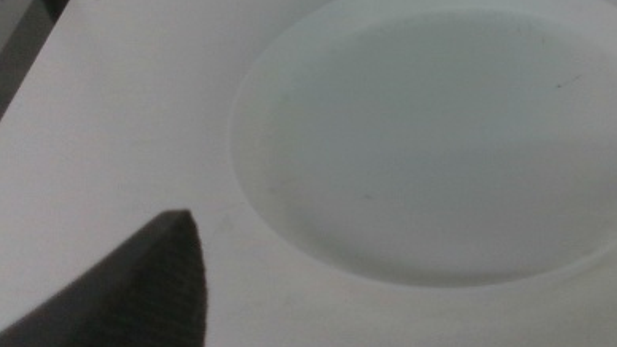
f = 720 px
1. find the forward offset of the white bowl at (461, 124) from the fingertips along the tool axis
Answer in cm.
About 17.9 cm.
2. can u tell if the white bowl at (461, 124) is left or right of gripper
Right.
